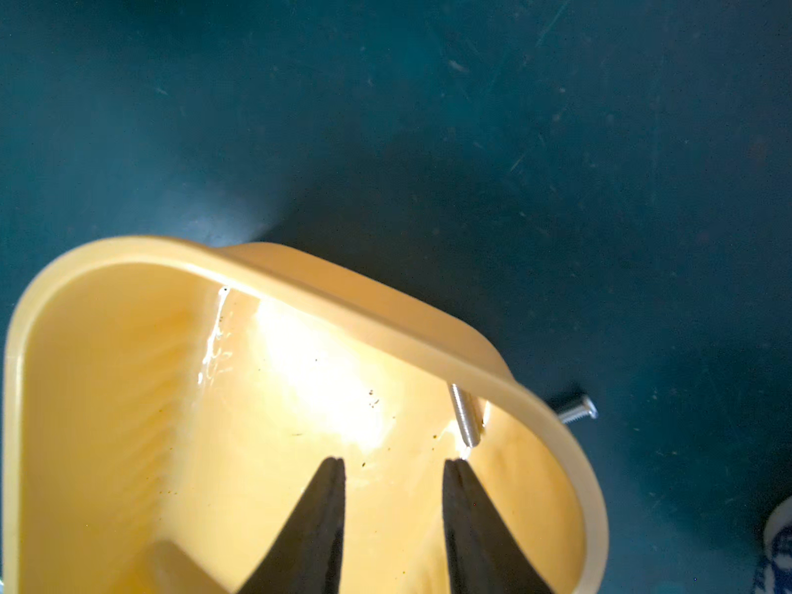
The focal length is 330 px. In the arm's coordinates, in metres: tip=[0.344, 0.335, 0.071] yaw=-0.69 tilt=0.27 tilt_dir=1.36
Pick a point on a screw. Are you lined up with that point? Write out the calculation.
Screw: at (582, 409)
Going straight down, the gripper lands at: (401, 389)
Error right in the image ≈ 0.077 m
Error up in the image ≈ -0.005 m
Image right, in the arm's axes = (cos(yaw), sin(yaw)) = (cos(-0.69), sin(-0.69)) = (0.771, -0.637)
Image up, in the arm's axes = (-sin(yaw), cos(yaw)) = (0.637, 0.771)
Move = error right × image right + error up × image up = 0.077 × (0.771, -0.637) + (-0.005) × (0.637, 0.771) = (0.056, -0.053) m
New position = tip + move = (0.344, 0.335) + (0.056, -0.053) = (0.400, 0.282) m
Length of the move = √(0.056² + (-0.053)²) = 0.077 m
Lined up (within 0.02 m)? 0.077 ≥ 0.02, so no
